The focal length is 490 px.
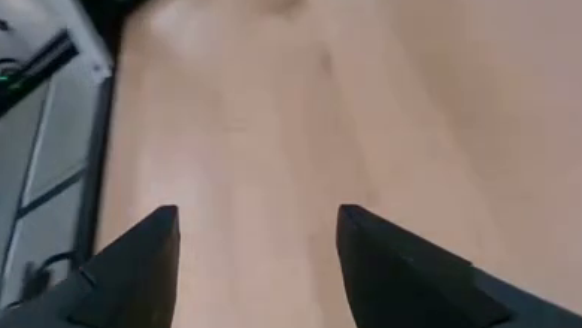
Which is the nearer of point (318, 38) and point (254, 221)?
point (254, 221)

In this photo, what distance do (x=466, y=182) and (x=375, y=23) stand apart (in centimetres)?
14.0

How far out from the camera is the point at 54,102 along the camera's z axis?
2.673 meters

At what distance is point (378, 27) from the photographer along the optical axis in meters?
0.332

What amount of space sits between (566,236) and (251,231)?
6.44 inches

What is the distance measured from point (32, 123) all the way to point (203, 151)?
9.178 ft

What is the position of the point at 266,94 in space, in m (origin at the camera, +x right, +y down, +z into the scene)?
(-0.019, -0.052, 0.362)

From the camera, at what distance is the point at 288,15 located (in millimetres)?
396

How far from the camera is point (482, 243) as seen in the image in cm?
23.0

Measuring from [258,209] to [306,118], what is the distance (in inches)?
2.71

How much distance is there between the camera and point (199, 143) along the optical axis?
379 millimetres

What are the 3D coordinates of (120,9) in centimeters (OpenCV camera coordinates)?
(-21.9, -19.8, 59.3)

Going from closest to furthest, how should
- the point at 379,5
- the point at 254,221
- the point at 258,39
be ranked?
1. the point at 254,221
2. the point at 379,5
3. the point at 258,39

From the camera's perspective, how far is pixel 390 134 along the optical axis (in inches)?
11.20

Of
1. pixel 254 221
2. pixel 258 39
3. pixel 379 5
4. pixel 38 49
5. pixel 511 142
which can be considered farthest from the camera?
pixel 38 49

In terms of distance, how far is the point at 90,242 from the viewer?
15.47 inches

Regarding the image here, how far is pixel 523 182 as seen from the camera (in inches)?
9.18

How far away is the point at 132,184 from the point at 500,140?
28.2 centimetres

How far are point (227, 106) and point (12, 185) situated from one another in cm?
255.0

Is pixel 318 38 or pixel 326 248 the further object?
pixel 318 38

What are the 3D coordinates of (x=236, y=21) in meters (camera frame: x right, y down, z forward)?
(-0.050, -0.130, 0.437)

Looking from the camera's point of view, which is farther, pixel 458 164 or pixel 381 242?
pixel 458 164

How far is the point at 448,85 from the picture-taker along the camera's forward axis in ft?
0.919
